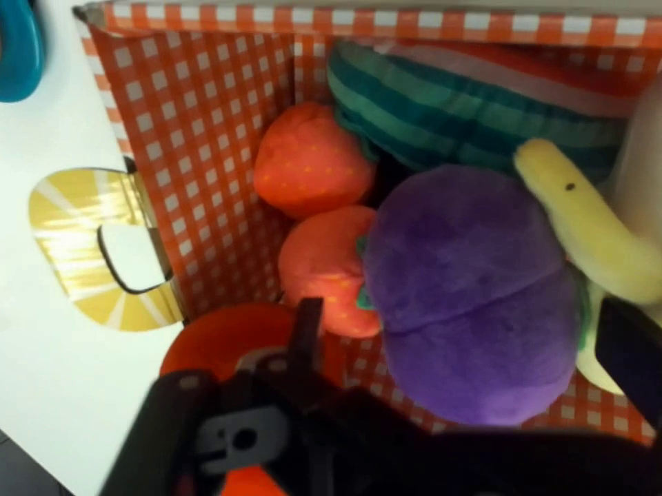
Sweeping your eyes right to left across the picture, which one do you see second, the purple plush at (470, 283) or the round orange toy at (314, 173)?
The round orange toy
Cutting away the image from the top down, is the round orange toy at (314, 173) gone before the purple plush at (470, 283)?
Yes
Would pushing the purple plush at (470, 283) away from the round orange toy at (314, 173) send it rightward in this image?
Yes
